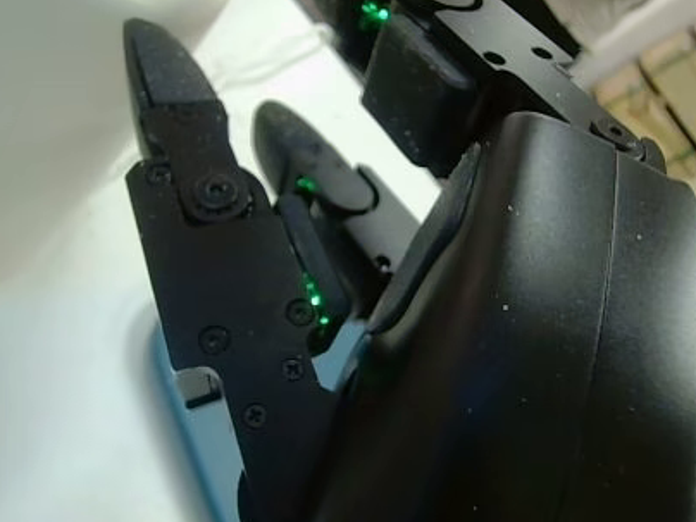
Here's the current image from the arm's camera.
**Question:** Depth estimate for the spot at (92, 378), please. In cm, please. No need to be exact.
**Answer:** It's 22cm away.

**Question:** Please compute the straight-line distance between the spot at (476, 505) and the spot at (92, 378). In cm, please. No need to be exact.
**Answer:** It's about 21cm.

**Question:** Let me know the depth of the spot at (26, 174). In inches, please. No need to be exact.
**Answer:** Approximately 6in.

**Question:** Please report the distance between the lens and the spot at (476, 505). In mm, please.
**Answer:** It's 48mm away.

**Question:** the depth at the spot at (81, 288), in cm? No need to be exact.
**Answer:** The camera is 23cm from the spot at (81, 288).

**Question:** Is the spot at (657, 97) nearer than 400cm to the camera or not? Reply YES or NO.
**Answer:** YES

